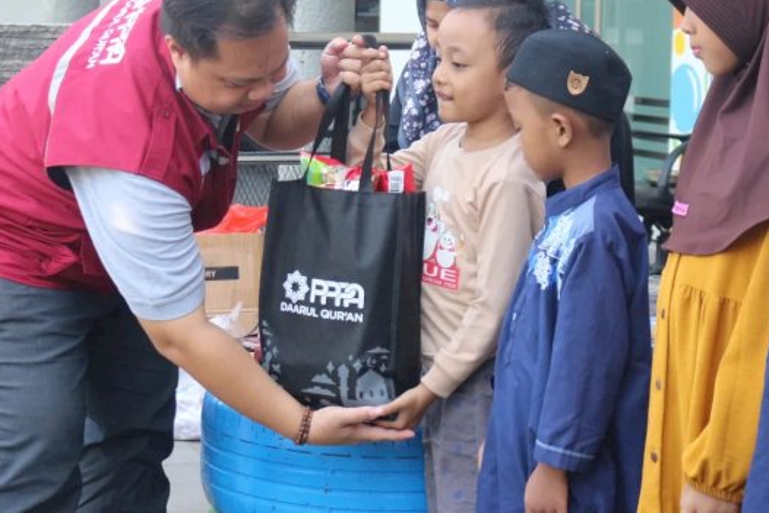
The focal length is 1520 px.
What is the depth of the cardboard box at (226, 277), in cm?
487.9
